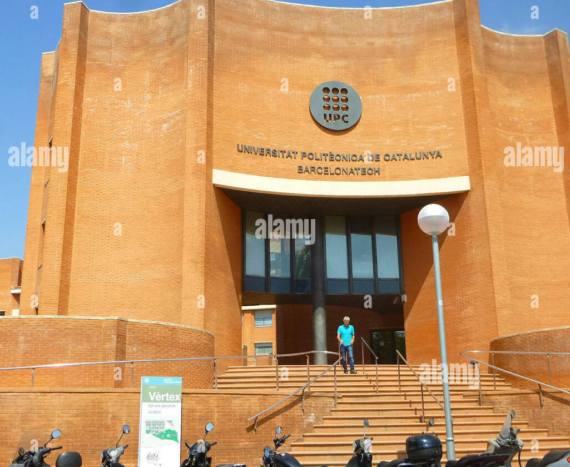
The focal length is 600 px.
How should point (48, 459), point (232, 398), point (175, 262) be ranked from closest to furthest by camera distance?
point (48, 459), point (232, 398), point (175, 262)

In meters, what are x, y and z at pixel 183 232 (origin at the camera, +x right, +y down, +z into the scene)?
(-3.17, -0.02, 18.91)

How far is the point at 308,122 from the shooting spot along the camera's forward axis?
2152 centimetres

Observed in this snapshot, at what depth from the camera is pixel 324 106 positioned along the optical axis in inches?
857

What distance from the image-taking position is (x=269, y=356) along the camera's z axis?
17.3 meters

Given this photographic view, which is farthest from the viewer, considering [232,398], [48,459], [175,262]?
[175,262]

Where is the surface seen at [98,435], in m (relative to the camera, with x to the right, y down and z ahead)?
(-3.50, 3.78, 11.16)

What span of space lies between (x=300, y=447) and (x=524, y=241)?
12.8 m

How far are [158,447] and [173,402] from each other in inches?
33.5

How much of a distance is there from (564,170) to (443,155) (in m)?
4.68

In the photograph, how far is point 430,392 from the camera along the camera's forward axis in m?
12.9

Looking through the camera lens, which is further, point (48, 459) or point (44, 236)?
point (44, 236)

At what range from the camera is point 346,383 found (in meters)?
15.3

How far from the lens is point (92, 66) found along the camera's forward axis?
21536 millimetres

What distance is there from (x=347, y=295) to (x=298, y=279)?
196 centimetres

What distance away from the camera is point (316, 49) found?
22.4m

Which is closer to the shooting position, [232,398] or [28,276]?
[232,398]

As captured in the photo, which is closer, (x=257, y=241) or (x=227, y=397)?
(x=227, y=397)

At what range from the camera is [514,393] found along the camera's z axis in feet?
46.5

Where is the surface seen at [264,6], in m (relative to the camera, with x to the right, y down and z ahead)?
(-0.75, -8.21, 22.20)

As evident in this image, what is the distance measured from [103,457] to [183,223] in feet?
40.2

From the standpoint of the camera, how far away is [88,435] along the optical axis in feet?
36.5

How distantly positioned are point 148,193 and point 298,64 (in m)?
7.17
